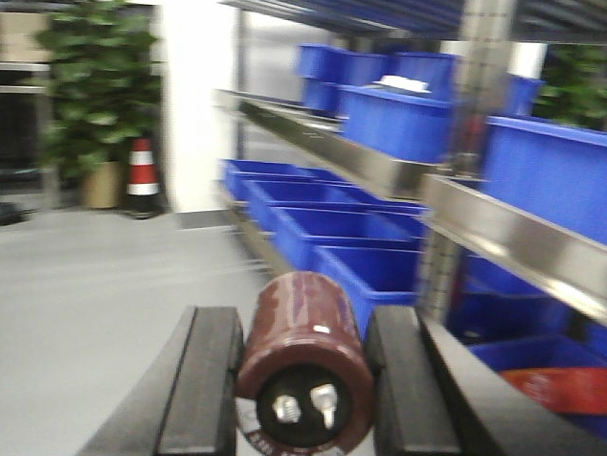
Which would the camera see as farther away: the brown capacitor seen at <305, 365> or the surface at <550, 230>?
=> the surface at <550, 230>
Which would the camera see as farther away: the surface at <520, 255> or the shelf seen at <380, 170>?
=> the shelf seen at <380, 170>
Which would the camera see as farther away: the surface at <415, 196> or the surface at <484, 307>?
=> the surface at <484, 307>
